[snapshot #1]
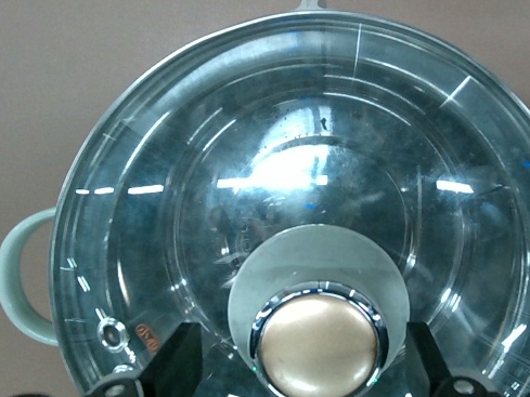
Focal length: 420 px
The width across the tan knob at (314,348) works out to 3.8 cm.
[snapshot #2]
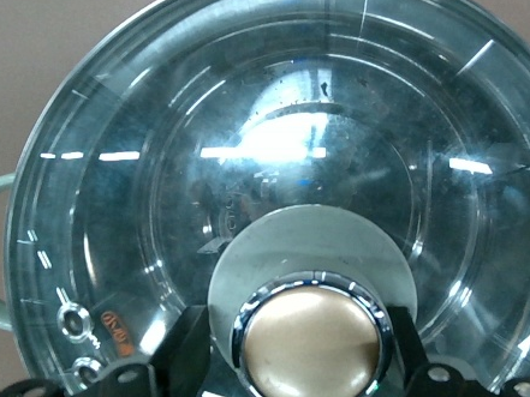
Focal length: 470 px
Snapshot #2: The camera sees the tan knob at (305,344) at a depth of 13.1 cm.
